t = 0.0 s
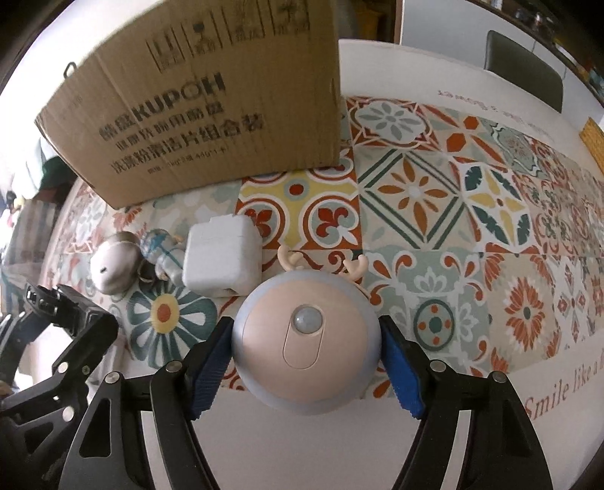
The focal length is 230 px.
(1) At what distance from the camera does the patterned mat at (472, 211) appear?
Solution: ~0.150 m
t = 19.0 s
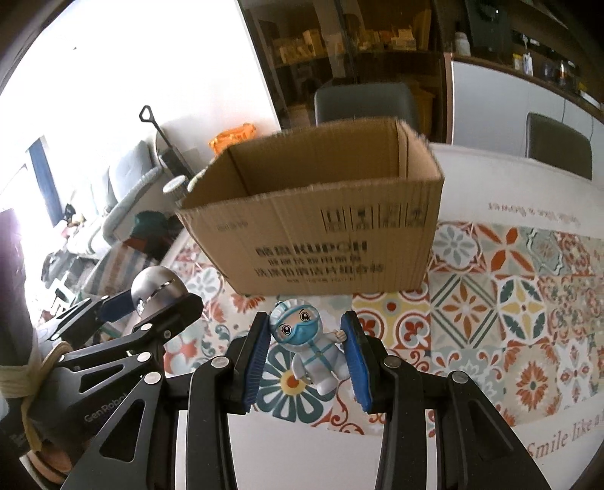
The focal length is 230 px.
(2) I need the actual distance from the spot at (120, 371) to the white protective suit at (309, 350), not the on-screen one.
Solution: ~0.085 m
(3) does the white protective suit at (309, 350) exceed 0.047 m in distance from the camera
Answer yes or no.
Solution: Yes
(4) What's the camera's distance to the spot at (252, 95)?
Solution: ~1.228 m
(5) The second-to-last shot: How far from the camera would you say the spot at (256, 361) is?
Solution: ~0.090 m
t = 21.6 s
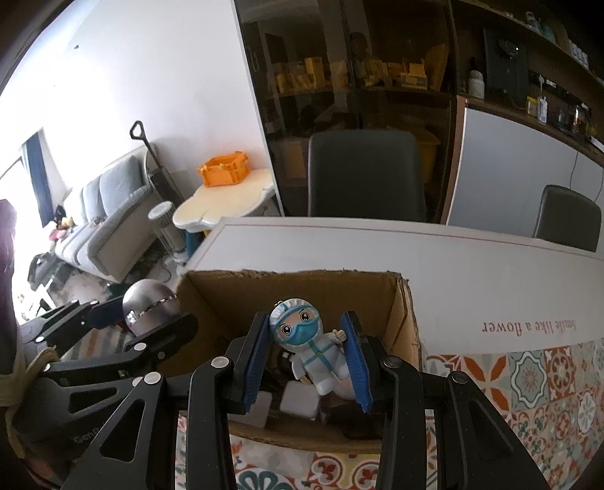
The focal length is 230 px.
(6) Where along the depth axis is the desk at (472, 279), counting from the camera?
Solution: ~0.347 m
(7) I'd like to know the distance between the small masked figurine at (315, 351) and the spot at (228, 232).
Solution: ~0.507 m
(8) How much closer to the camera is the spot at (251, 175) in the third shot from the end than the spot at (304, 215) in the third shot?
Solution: 1.123 m
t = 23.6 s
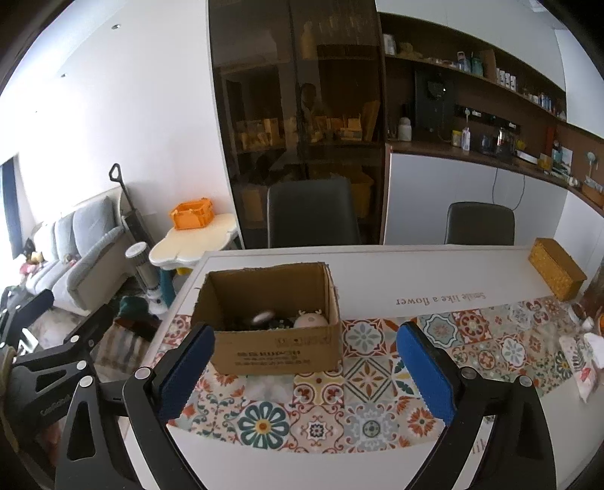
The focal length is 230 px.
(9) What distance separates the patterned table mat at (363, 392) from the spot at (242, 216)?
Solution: ~1.216 m
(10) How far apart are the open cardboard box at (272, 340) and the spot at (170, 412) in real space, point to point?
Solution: ~0.268 m
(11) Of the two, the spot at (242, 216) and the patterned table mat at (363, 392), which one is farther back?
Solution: The spot at (242, 216)
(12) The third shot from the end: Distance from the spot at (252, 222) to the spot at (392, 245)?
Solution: ~0.120 m
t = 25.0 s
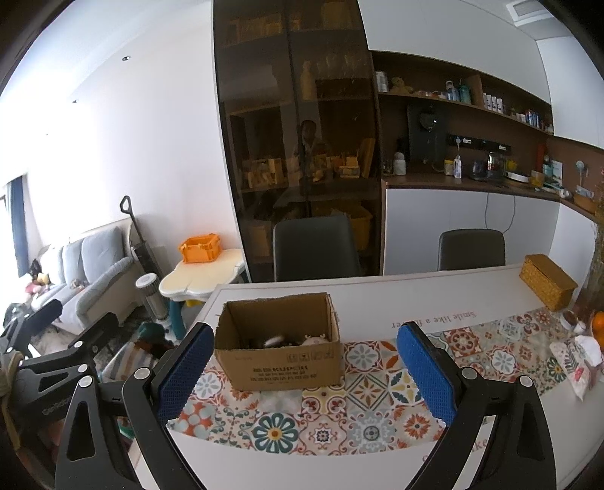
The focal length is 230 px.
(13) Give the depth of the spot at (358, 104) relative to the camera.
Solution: ~1.032 m
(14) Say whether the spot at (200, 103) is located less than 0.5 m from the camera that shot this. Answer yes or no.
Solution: No
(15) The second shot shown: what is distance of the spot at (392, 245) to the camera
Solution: ~0.191 m
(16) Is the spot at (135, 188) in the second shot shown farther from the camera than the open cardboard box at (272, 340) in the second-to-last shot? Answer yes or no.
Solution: Yes
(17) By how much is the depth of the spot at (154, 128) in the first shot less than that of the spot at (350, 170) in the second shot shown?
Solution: 0.182 m
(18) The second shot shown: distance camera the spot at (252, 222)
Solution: ~0.191 m
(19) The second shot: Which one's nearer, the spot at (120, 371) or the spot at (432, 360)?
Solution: The spot at (120, 371)
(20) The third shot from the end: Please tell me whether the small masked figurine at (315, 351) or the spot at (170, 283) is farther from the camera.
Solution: The spot at (170, 283)
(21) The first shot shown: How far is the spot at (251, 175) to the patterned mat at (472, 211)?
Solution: ~0.182 m
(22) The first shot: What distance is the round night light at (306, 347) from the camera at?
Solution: ~0.090 m
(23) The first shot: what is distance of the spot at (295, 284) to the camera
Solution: ~0.103 m
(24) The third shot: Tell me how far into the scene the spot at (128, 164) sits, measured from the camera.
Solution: ~1.414 m
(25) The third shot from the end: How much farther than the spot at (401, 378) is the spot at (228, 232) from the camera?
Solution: ~0.490 m
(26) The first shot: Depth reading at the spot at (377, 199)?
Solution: ~0.161 m
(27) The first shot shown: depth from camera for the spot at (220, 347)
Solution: ~0.091 m
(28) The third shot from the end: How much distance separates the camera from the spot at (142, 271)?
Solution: ~1.663 m
